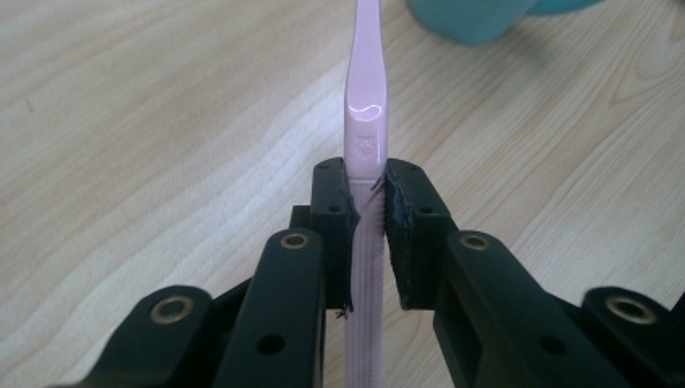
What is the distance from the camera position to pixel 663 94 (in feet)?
0.745

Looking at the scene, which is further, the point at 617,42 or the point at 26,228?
the point at 617,42

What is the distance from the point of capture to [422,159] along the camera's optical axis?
0.196m

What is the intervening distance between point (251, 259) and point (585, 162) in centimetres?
20.2

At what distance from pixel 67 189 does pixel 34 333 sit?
0.216ft

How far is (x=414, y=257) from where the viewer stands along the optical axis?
3.09 inches

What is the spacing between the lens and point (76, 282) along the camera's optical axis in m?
0.161

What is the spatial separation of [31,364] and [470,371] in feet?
0.613

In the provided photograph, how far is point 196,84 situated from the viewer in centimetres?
18.8

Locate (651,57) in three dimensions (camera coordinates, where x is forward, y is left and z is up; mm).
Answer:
(232, -206, 91)

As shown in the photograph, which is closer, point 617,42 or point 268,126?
point 268,126

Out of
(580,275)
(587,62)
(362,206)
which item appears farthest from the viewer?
(587,62)

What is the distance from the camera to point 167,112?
18.3 cm

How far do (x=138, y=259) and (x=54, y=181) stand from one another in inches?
2.22

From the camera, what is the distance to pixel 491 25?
7.62 inches

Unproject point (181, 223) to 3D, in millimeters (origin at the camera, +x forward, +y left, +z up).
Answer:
(172, 79, -15)

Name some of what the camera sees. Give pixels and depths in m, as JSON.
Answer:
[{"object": "toothbrush", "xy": [365, 128], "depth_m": 0.091}]

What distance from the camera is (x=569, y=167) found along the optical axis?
208 mm
